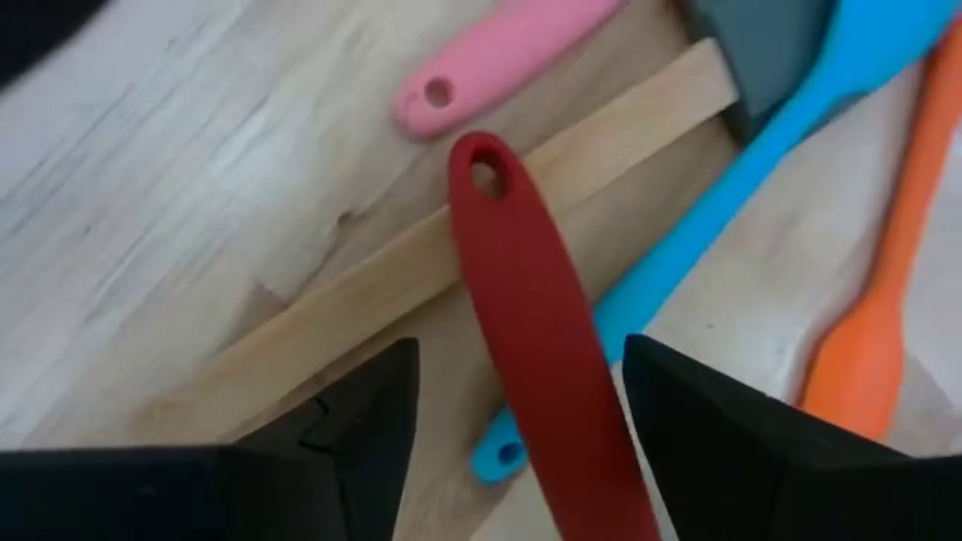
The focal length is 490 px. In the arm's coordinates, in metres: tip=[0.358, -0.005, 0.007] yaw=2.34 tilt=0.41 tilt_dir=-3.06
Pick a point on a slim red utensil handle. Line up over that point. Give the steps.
Slim red utensil handle: pixel (522, 283)
Where the gripper would land: (529, 360)
Gap right in the image ~ -0.004 m
Gap up in the image ~ 0.018 m
Image right, in the arm's axes = (cos(yaw), sin(yaw)) = (cos(2.34), sin(2.34)) = (-0.696, 0.718)
Image up, in the arm's axes = (-sin(yaw), cos(yaw)) = (-0.718, -0.696)
Move = gap right * image right + gap up * image up = -0.004 * (-0.696, 0.718) + 0.018 * (-0.718, -0.696) = (-0.010, -0.015) m
Target = tip + move = (0.358, -0.005) + (-0.010, -0.015) = (0.348, -0.020) m
Distance to move = sqrt((-0.010)**2 + (-0.015)**2) = 0.018 m
Lined up already (within 0.02 m)? 0.018 < 0.02, so yes
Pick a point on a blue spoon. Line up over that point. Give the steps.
Blue spoon: pixel (883, 30)
Where the gripper would land: (529, 360)
Gap right in the image ~ 0.105 m
Gap up in the image ~ 0.085 m
Image right, in the arm's axes = (cos(yaw), sin(yaw)) = (cos(2.34), sin(2.34)) = (-0.696, 0.718)
Image up, in the arm's axes = (-sin(yaw), cos(yaw)) = (-0.718, -0.696)
Move = gap right * image right + gap up * image up = 0.105 * (-0.696, 0.718) + 0.085 * (-0.718, -0.696) = (-0.134, 0.016) m
Target = tip + move = (0.358, -0.005) + (-0.134, 0.016) = (0.224, 0.011) m
Distance to move = sqrt((-0.134)**2 + 0.016**2) = 0.135 m
Lined up already (within 0.02 m)? 0.135 >= 0.02, so no
